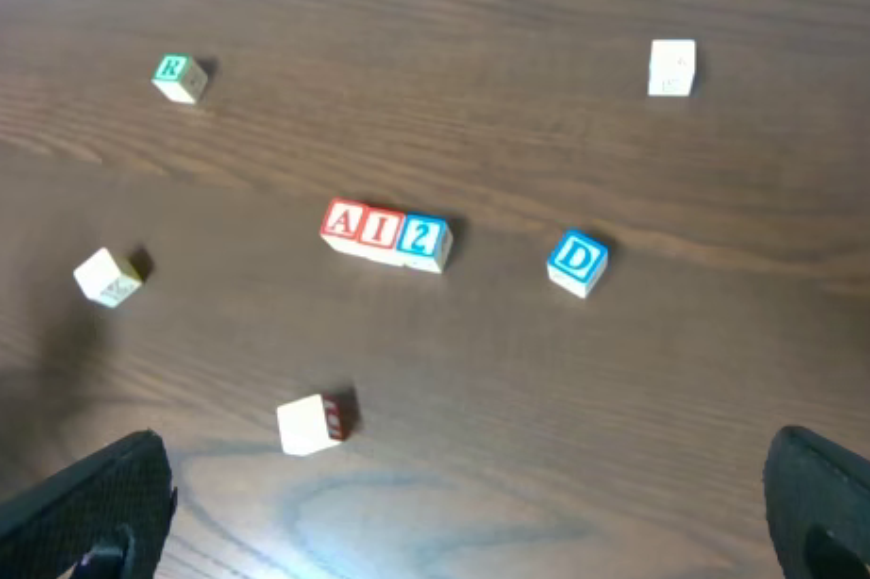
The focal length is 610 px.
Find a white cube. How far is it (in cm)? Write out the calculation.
Location: (306, 417)
Edges: (279, 435), (338, 415)
Apparent size = √((338 − 279)² + (435 − 415)²) = 62 px
True size ≈ 4.0 cm
Depth = focal length × true size ÷ apparent size = 610 × 4.0 ÷ 62 = 39.4 cm
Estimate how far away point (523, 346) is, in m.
0.419
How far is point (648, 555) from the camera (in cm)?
35.8
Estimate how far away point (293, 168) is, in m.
0.513
